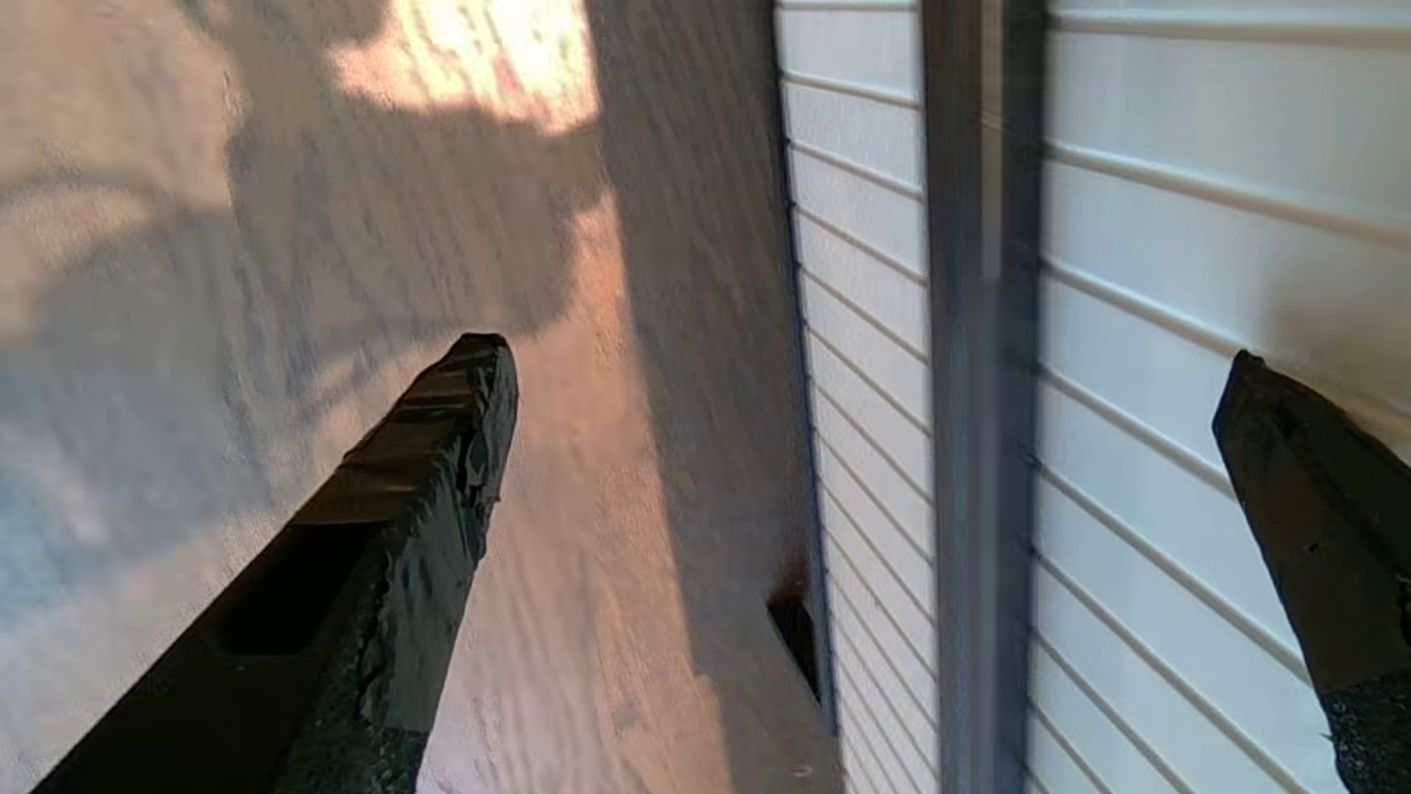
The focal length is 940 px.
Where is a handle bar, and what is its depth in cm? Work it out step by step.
Location: (979, 415)
Edge pixels: (932, 411), (1037, 411)
Size in the image = 1037 − 932 = 105 px
Physical size ≈ 2.2 cm
Distance = focal length × physical size / size in the image = 940 × 2.2 / 105 = 19.7 cm
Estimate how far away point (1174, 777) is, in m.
0.175
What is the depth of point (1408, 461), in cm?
11.2
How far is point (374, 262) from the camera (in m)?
0.393
